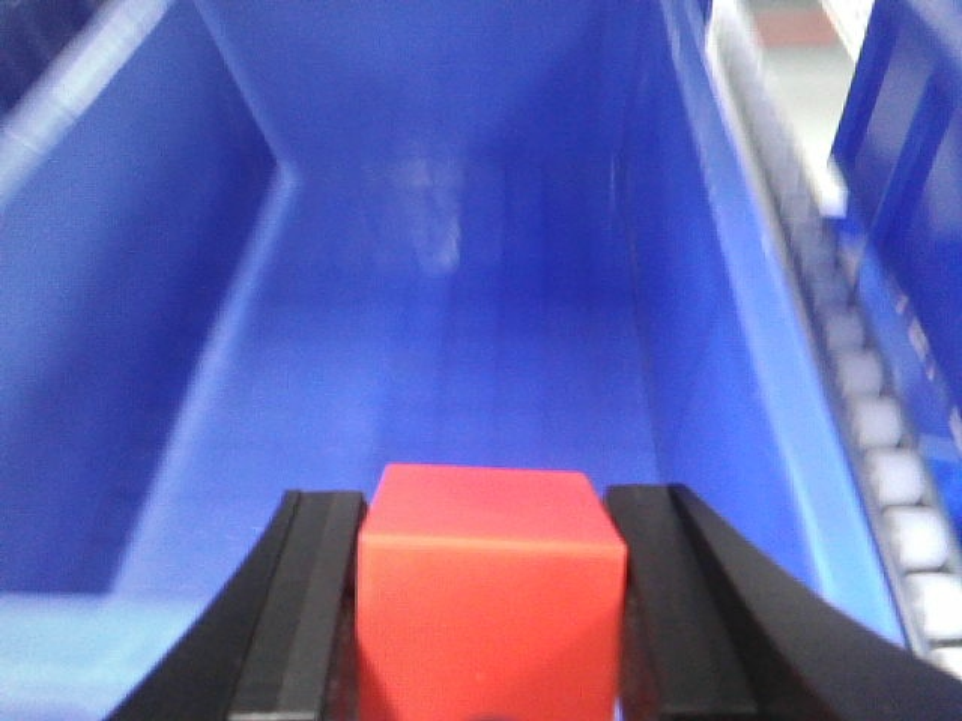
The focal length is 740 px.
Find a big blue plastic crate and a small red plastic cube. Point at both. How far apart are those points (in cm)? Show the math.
Big blue plastic crate: at (453, 271), depth ~ 53.7 cm
Small red plastic cube: at (490, 586), depth ~ 9.1 cm
Gap in the image plane ~ 8.1 cm
Depth gap = 53.7 - 9.1 = 44.6 cm
Distance = sqrt(gap in the image plane**2 + depth gap**2) = sqrt(8.1**2 + 44.6**2) = 45.3 cm
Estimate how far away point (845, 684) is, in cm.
6.3
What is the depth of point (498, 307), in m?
0.510
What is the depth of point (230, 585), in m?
0.088
